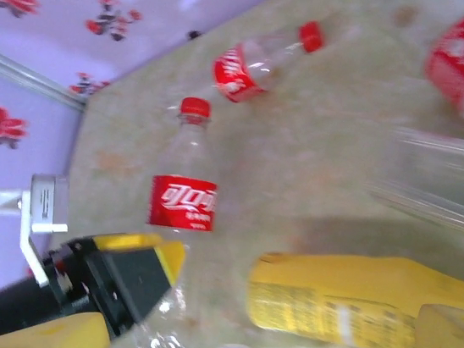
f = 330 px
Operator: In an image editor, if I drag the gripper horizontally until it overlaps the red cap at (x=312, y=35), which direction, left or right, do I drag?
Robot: right
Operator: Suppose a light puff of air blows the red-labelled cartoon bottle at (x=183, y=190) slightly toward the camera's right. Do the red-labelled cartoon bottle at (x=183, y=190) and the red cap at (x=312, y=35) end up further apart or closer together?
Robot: closer together
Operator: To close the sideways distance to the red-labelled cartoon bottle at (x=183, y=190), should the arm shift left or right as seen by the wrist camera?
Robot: left
